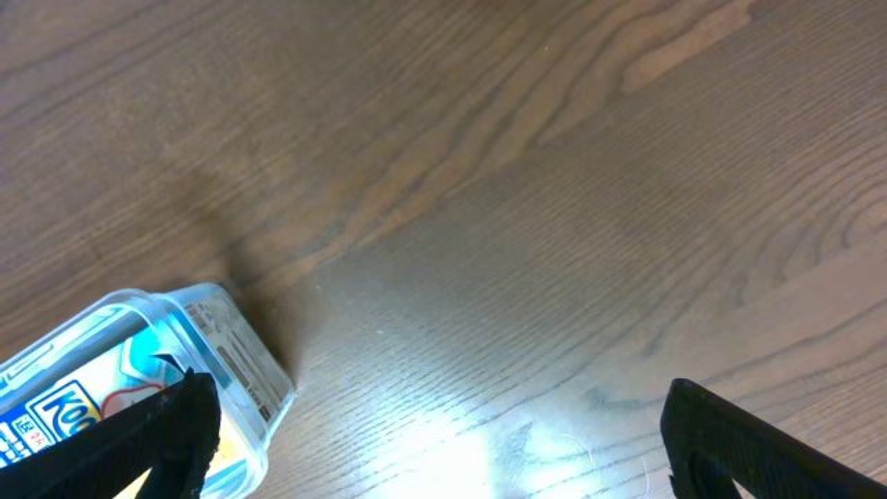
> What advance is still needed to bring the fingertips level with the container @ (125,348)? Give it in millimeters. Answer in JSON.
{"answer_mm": 172}
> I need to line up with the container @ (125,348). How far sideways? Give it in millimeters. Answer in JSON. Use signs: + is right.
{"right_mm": -213}
